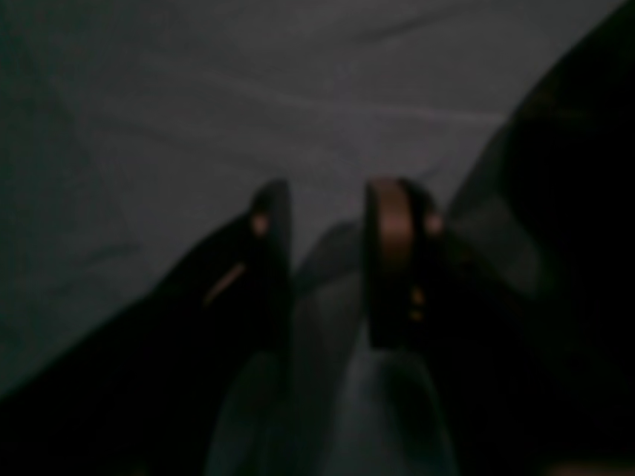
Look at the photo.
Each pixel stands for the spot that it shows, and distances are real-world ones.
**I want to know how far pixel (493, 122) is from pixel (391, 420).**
approximately 4.1 in

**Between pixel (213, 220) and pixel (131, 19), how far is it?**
approximately 2.6 in

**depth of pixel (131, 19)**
approximately 5.1 in

